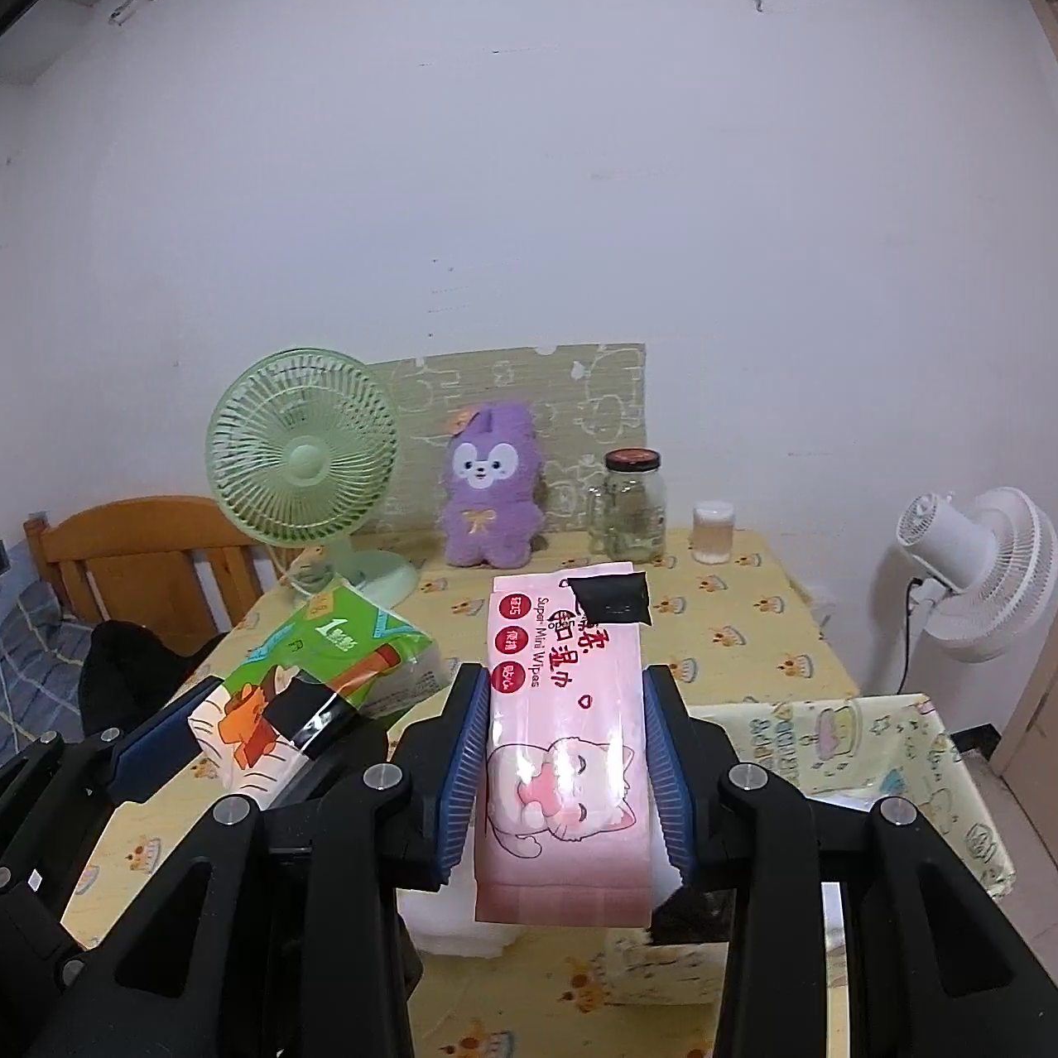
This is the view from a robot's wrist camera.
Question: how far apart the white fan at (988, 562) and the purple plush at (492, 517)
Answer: 0.740 m

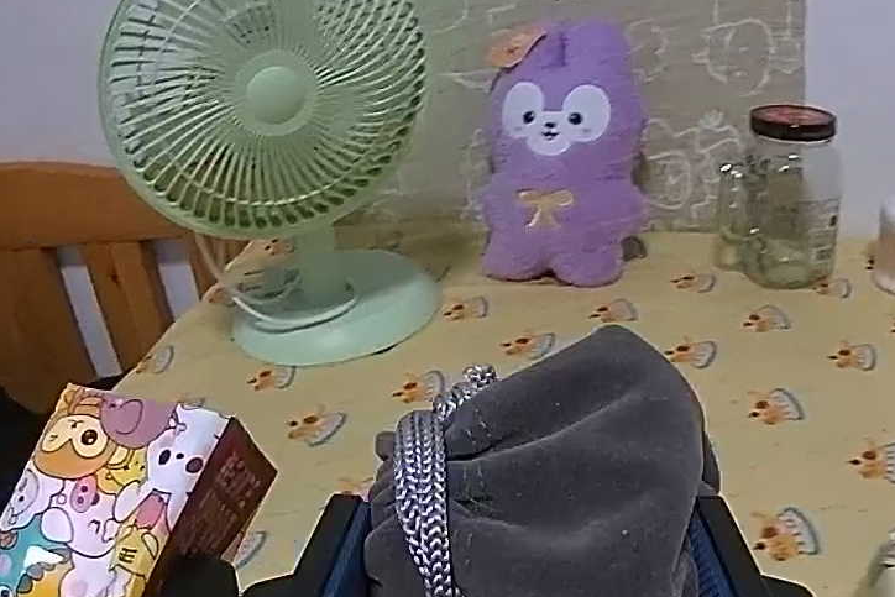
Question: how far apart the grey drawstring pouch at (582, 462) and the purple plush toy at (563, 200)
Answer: 0.518 m

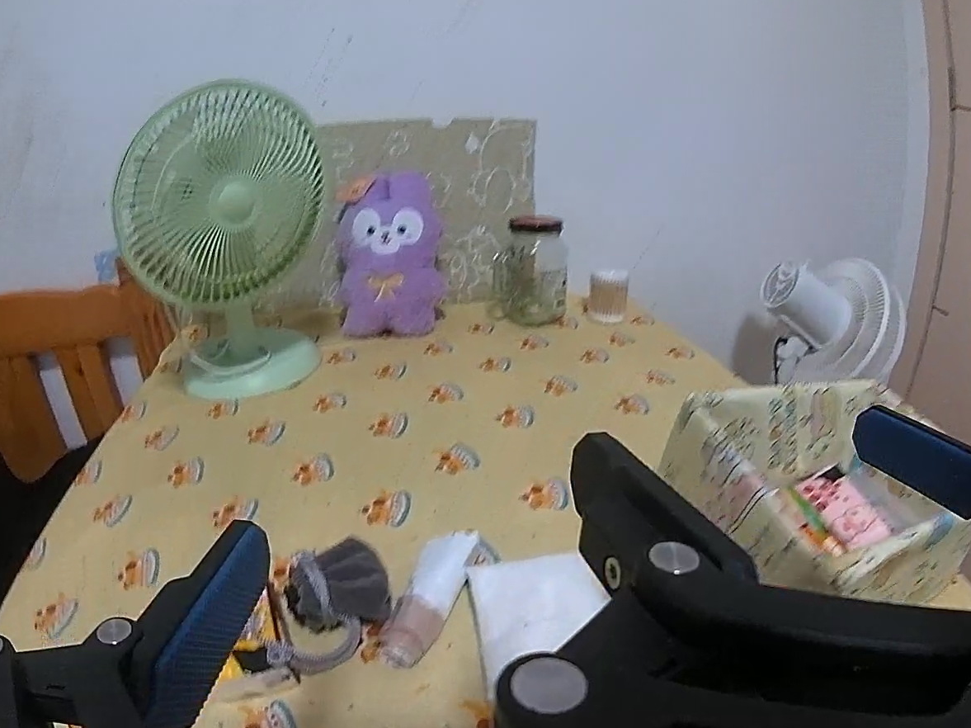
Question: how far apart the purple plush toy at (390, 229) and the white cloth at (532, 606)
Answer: 0.510 m

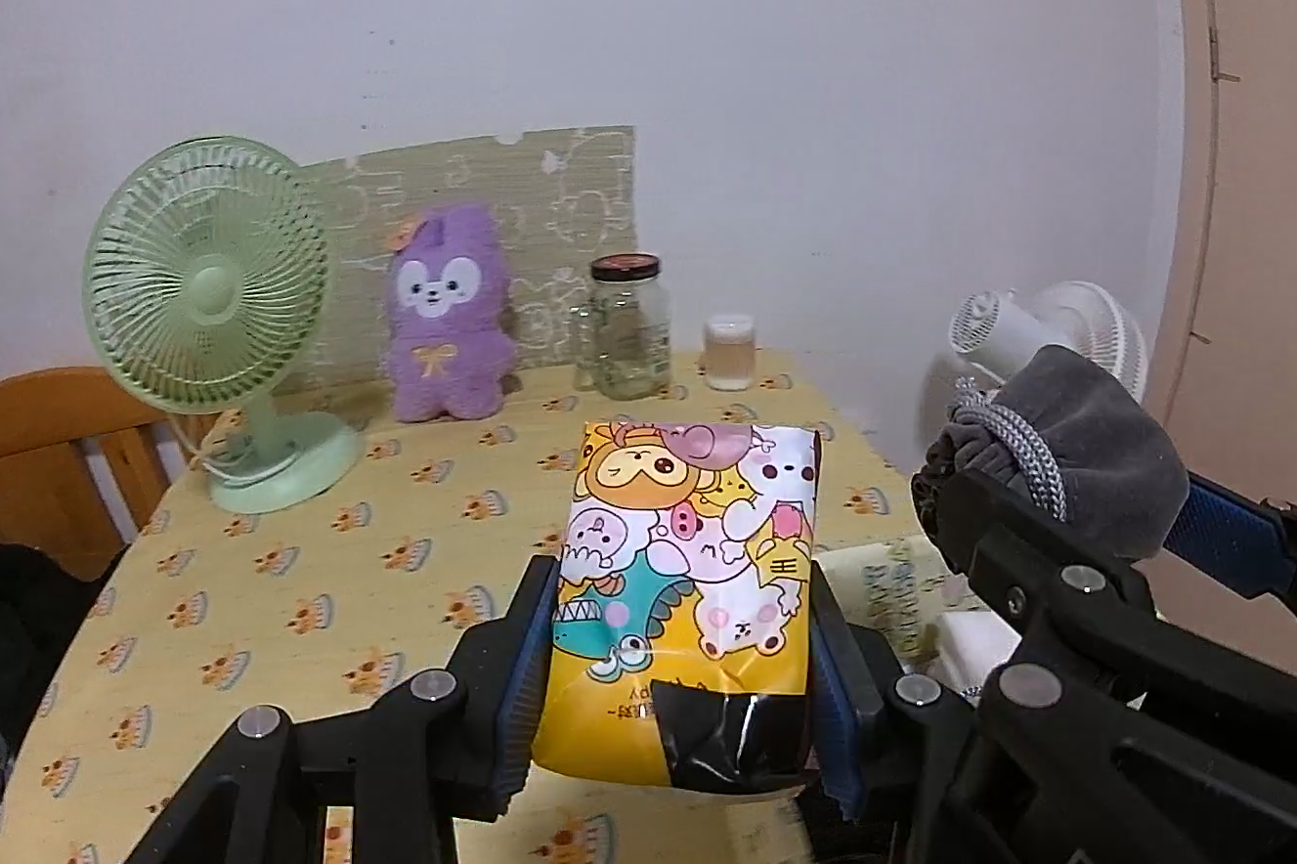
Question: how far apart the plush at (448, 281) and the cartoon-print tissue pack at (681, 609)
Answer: 0.553 m

